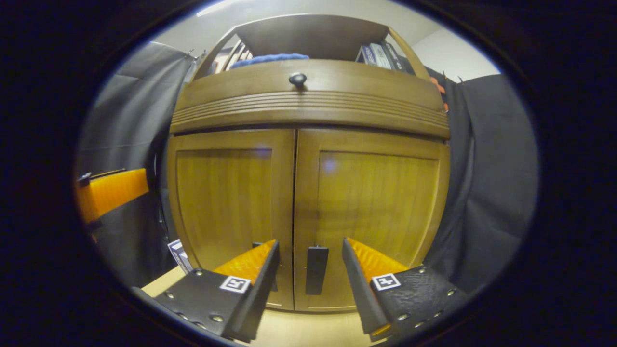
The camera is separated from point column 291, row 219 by 20.4 cm.
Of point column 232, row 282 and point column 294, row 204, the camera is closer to point column 232, row 282.
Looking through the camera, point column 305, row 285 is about 21.5 cm away.
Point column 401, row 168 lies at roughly 19.3 cm from the camera.
